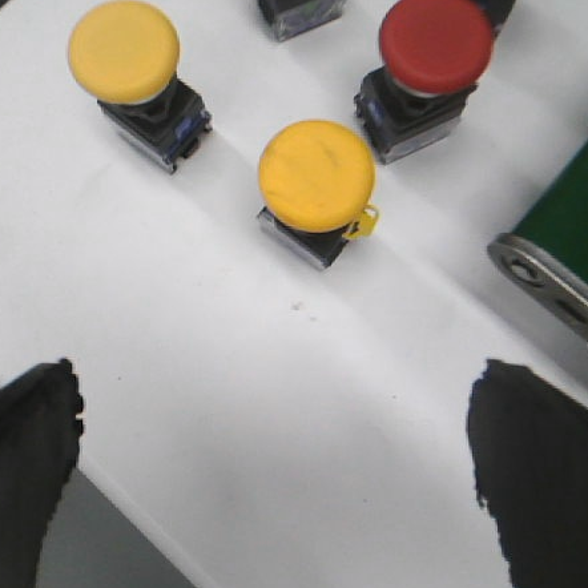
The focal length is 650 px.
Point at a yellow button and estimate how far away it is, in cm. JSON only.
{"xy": [123, 47], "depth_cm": 21.9}
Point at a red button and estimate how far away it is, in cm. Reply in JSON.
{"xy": [435, 36], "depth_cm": 21.7}
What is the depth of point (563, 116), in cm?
28.9
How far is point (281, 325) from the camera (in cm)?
27.1
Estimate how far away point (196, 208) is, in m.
0.284
